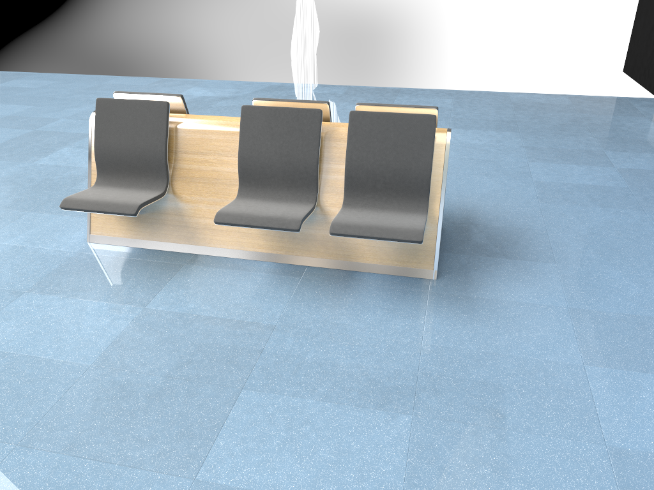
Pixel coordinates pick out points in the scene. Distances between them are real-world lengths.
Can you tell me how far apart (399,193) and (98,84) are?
22.1 ft

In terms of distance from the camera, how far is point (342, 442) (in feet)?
7.19

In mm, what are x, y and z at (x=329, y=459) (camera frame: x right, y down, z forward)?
(8, 804, 2119)

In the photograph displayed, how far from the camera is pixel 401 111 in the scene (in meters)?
3.36

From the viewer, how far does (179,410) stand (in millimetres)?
2349

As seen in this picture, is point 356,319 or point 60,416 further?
point 356,319

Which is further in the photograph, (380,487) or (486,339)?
(486,339)

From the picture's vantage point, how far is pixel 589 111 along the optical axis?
6828mm

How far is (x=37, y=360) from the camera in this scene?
2.65 meters

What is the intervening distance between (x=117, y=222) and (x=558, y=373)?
2.75m

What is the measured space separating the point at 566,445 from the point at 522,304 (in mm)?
997

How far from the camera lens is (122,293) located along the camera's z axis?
3.17 m

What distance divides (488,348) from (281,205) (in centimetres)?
140

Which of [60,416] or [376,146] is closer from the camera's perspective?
[60,416]

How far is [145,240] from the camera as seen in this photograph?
3653 mm

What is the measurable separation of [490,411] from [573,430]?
32 cm

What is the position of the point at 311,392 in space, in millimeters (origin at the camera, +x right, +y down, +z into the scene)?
(-68, 638, 2444)

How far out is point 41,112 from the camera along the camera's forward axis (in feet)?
22.6

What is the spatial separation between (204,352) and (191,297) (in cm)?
52

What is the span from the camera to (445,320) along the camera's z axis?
292 centimetres

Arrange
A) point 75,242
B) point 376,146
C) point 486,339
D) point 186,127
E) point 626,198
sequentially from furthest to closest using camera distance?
point 626,198
point 75,242
point 186,127
point 376,146
point 486,339

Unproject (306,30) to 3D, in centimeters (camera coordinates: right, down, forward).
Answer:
(-15, -159, 418)

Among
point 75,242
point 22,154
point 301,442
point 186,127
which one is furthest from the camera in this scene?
point 22,154
